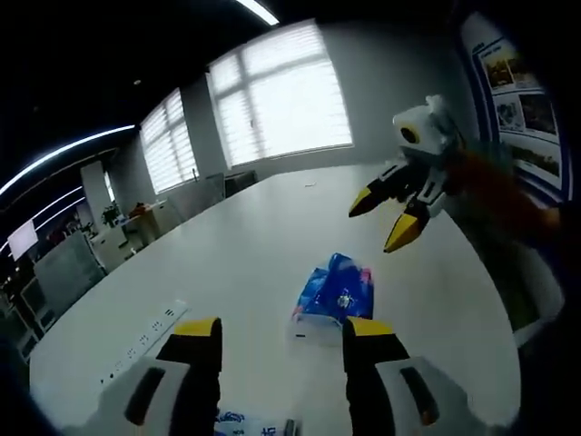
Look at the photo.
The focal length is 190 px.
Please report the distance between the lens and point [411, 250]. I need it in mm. About 335 mm from the camera.
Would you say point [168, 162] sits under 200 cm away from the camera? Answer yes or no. no
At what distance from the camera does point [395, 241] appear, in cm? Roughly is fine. It's about 18 cm away.
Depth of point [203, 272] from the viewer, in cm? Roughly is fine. Point [203, 272] sits about 44 cm away.
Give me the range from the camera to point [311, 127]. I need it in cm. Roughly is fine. It's about 195 cm away.
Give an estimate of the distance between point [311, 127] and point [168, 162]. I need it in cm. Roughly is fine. Around 290 cm, point to point.
